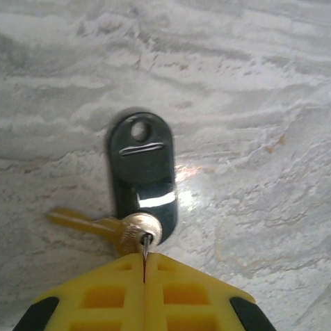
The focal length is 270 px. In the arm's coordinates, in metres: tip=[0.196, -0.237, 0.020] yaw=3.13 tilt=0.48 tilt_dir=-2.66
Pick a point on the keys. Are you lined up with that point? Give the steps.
Keys: at (122, 230)
Where the gripper would land: (132, 257)
Error right in the picture ~ -0.005 m
Error up in the picture ~ 0.013 m
Picture right, in the arm's axes = (cos(yaw), sin(yaw)) = (cos(3.13), sin(3.13)) = (-1.000, 0.012)
Picture up, in the arm's axes = (-sin(yaw), cos(yaw)) = (-0.012, -1.000)
Move = error right * picture right + error up * picture up = -0.005 * (-1.000, 0.012) + 0.013 * (-0.012, -1.000) = (0.005, -0.013) m
Goal = tip + move = (0.196, -0.237) + (0.005, -0.013) = (0.201, -0.250) m
Length of the move = sqrt(0.005**2 + (-0.013)**2) = 0.014 m
Lined up (within 0.02 m)? 0.014 < 0.02, so yes
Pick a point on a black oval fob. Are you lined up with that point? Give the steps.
Black oval fob: at (142, 170)
Where the gripper would land: (132, 257)
Error right in the picture ~ 0.003 m
Error up in the picture ~ 0.033 m
Picture right, in the arm's axes = (cos(yaw), sin(yaw)) = (cos(3.13), sin(3.13)) = (-1.000, 0.012)
Picture up, in the arm's axes = (-sin(yaw), cos(yaw)) = (-0.012, -1.000)
Move = error right * picture right + error up * picture up = 0.003 * (-1.000, 0.012) + 0.033 * (-0.012, -1.000) = (-0.003, -0.033) m
Goal = tip + move = (0.196, -0.237) + (-0.003, -0.033) = (0.193, -0.270) m
Length of the move = sqrt((-0.003)**2 + (-0.033)**2) = 0.033 m
Lined up (within 0.02 m)? 0.033 >= 0.02, so no
